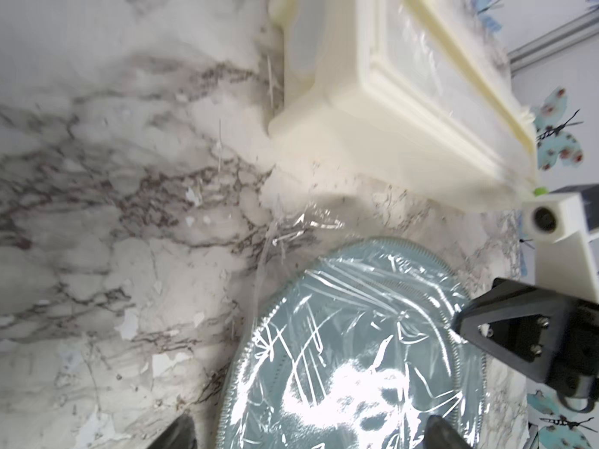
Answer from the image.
Question: How much approach distance remains between the fingertips and the plastic wrap near (351, 361)? Use a full sentence.
Answer: The along-axis distance from the fingertips to the plastic wrap near (351, 361) works out to 8.4 centimetres.

Question: Checking alignment with the plastic wrap near (351, 361): does the arm go left or right? Use a full sentence.
Answer: Aligning the TCP with the plastic wrap near (351, 361) requires a shift to the right.

